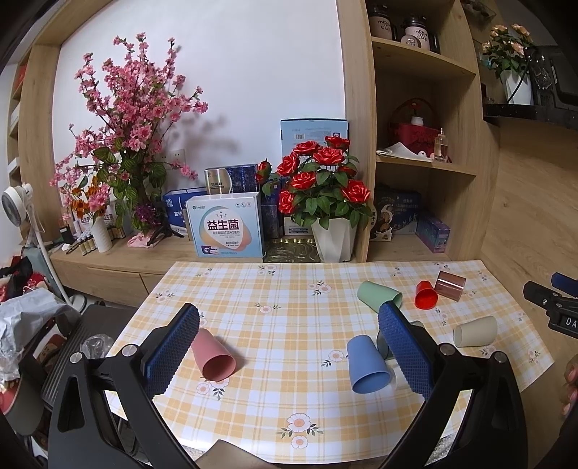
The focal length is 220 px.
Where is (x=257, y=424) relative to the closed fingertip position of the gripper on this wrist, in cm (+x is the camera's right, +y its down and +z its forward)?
(-5.1, 28.0, 14.8)

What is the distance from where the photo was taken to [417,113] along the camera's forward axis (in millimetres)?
732

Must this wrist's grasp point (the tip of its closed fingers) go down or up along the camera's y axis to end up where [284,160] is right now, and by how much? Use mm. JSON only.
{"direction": "up", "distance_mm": 265}

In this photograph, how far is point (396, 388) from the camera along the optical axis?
0.983 ft

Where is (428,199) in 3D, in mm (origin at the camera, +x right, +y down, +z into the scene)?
(695, -198, 919)

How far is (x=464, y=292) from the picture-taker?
0.53 meters

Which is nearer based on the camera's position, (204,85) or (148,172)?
(204,85)

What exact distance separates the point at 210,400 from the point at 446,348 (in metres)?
0.41

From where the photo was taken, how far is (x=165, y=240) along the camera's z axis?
102.5cm

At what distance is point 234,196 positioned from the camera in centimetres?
76.7

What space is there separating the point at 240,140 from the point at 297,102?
1.023ft

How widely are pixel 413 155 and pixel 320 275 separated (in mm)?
496

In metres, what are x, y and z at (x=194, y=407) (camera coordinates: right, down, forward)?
(-0.170, 0.311, 0.296)

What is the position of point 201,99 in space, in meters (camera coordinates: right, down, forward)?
(-0.407, -0.667, 0.850)

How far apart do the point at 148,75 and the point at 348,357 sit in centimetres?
136.2

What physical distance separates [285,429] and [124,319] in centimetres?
61.8

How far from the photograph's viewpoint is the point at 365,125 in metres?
0.58

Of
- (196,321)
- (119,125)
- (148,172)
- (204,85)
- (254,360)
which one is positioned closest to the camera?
(196,321)

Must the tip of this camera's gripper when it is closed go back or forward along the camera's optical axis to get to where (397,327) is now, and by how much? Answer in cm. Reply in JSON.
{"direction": "back", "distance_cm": 3.9}

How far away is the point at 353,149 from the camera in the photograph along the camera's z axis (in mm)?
761

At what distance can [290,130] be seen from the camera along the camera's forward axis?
82.6cm

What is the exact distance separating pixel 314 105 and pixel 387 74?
375mm

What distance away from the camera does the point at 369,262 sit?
0.72 metres

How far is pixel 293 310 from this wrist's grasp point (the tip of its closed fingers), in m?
0.44

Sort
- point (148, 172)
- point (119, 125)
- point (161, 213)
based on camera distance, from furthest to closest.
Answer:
point (161, 213) > point (148, 172) > point (119, 125)

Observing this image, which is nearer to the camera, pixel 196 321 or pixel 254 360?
pixel 196 321

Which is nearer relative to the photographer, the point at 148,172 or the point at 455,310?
the point at 455,310
